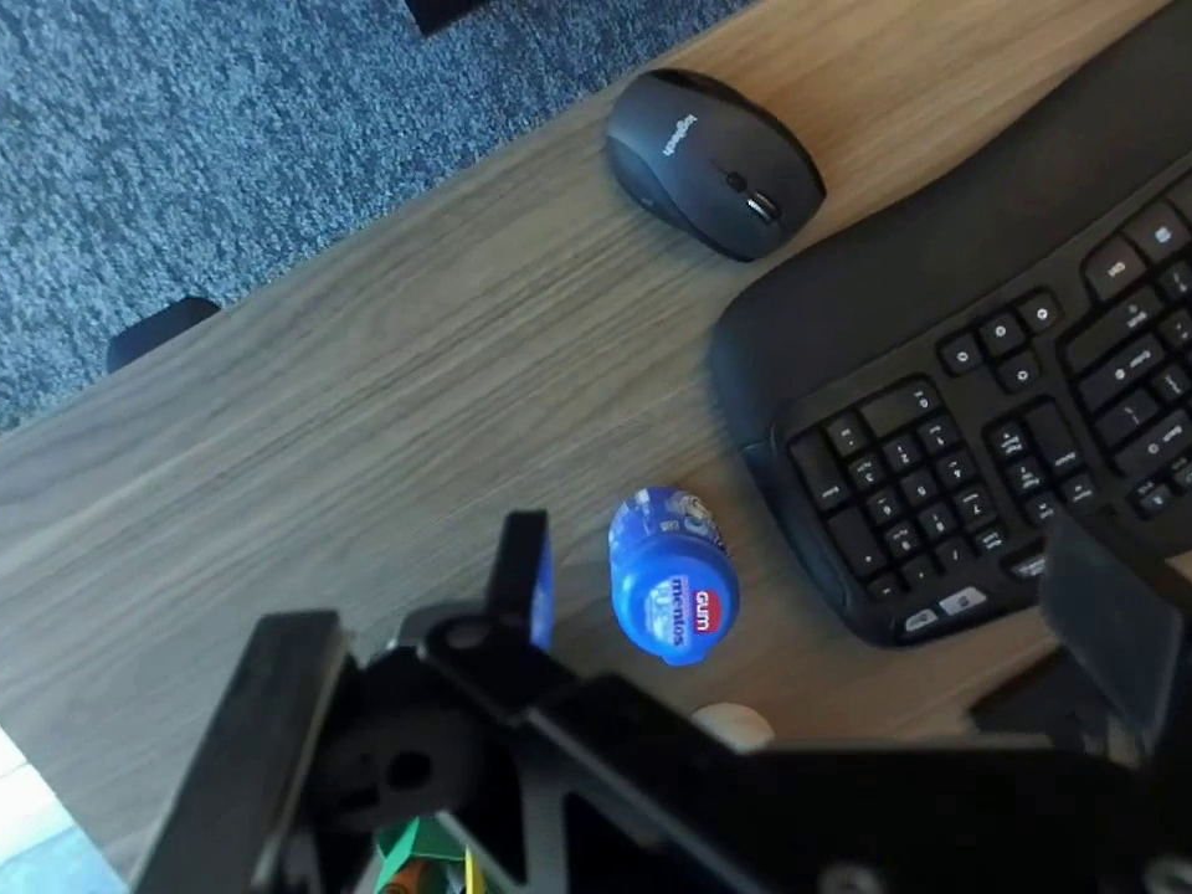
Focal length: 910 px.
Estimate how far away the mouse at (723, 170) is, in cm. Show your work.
True size: about 10.5 cm
Edges: (616, 102), (805, 223)
Apparent size = sqrt((805 - 616)^2 + (223 - 102)^2) = 224 px
Distance from the camera = focal length * true size / apparent size = 910 * 10.5 / 224 = 42.7 cm
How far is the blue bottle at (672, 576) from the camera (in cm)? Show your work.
True size: about 5.3 cm
Edges: (612, 580), (733, 572)
Apparent size = sqrt((733 - 612)^2 + (580 - 572)^2) = 121 px
Distance from the camera = focal length * true size / apparent size = 910 * 5.3 / 121 = 39.9 cm
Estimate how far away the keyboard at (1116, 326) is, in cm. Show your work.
True size: about 22.8 cm
Edges: (1041, 103), (1191, 548)
Apparent size = sqrt((1191 - 1041)^2 + (548 - 103)^2) = 470 px
Distance from the camera = focal length * true size / apparent size = 910 * 22.8 / 470 = 44.1 cm
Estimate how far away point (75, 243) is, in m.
1.154
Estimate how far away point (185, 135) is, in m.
1.128
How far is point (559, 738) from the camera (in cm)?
8.8
